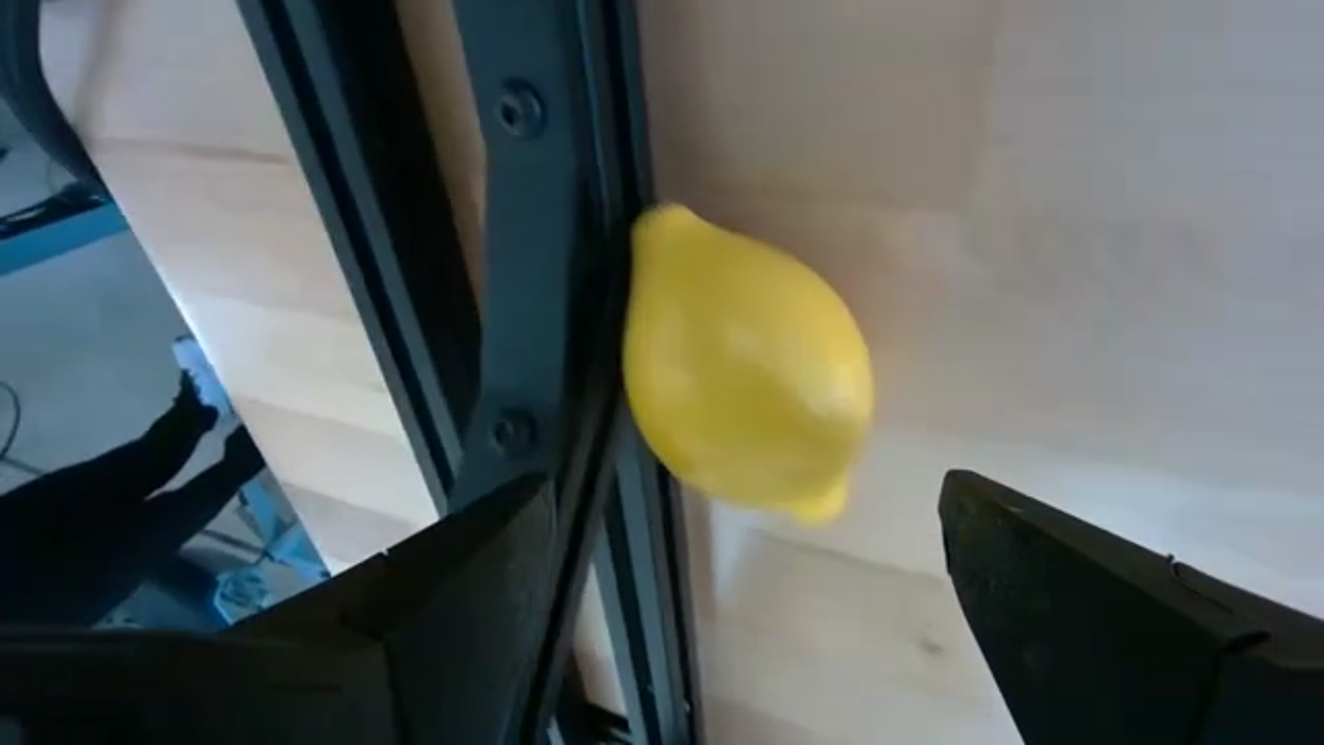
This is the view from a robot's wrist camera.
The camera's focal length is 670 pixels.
What's the actual width across the small yellow lemon?
4.4 centimetres
Guess how far the small yellow lemon is from the lens.
10.4 centimetres
How far is the black frame rail seen at (x=543, y=311) located from the small yellow lemon seen at (x=747, y=390)?
3.4 centimetres
